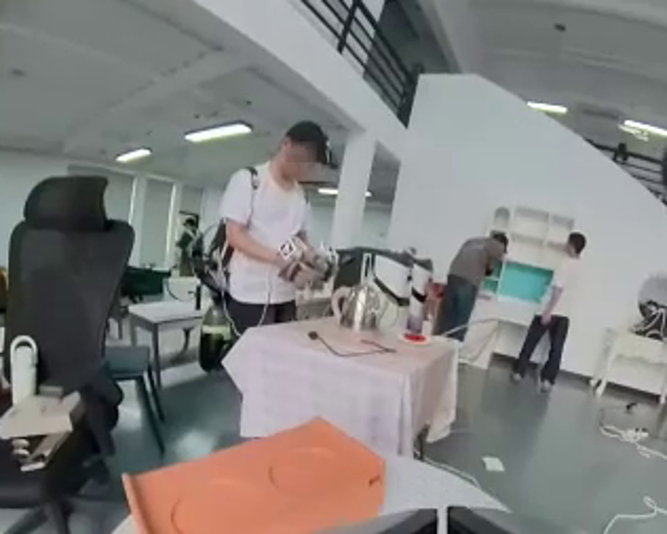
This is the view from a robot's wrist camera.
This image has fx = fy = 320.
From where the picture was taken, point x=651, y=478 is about 0.982 metres away.
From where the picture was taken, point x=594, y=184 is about 2.856 metres away.
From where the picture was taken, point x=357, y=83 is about 3.048 metres away.
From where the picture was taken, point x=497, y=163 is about 3.401 metres away.
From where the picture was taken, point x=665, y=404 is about 2.132 metres away.
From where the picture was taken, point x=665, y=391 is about 2.154 metres away.
